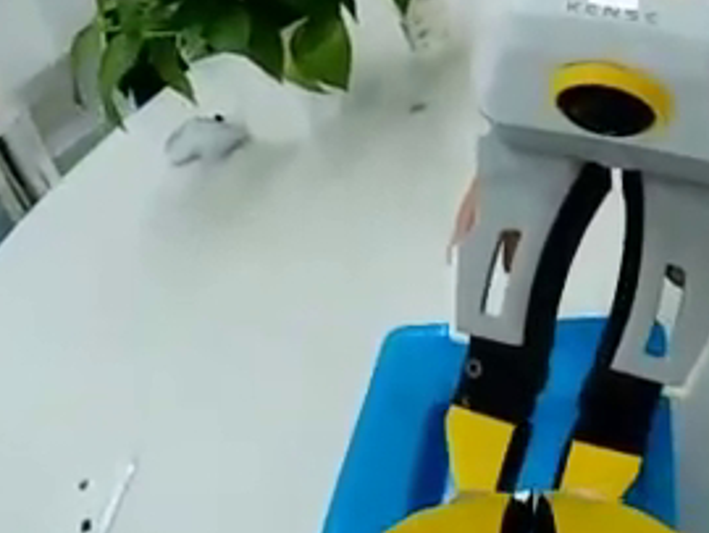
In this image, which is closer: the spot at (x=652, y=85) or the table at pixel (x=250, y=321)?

The spot at (x=652, y=85).

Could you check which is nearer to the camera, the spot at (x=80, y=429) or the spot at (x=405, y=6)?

The spot at (x=80, y=429).

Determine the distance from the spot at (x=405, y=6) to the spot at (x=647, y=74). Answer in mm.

Roughly 523 mm.

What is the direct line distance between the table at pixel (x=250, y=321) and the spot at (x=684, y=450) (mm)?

Roughly 285 mm.

